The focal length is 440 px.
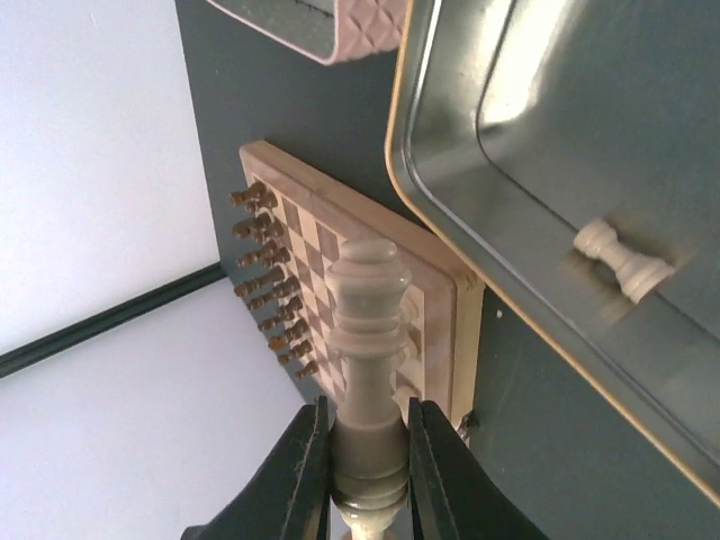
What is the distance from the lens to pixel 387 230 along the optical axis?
10.75 inches

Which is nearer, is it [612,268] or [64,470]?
[612,268]

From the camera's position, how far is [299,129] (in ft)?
1.163

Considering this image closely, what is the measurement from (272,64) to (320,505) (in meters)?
0.348

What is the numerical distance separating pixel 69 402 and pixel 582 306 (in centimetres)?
91.4

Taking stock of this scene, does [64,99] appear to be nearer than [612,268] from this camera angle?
No

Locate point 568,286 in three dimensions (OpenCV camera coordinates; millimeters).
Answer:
(76, 5, 156)

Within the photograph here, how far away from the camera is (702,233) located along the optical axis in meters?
0.141

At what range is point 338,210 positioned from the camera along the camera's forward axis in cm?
30.2

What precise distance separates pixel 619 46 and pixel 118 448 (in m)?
0.897

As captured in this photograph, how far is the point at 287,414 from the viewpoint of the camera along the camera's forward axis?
85.3 cm

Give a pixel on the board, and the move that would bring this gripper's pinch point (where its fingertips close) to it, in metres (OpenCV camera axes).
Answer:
(329, 251), offset (-0.023, -0.049, 0.246)

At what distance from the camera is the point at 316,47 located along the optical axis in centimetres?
20.8

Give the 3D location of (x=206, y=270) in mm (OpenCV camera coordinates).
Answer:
(-326, -2, 963)

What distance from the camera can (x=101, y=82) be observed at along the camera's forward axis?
52.8 cm

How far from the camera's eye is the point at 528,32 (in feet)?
0.527

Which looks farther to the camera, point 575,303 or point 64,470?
point 64,470

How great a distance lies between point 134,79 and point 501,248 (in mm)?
559
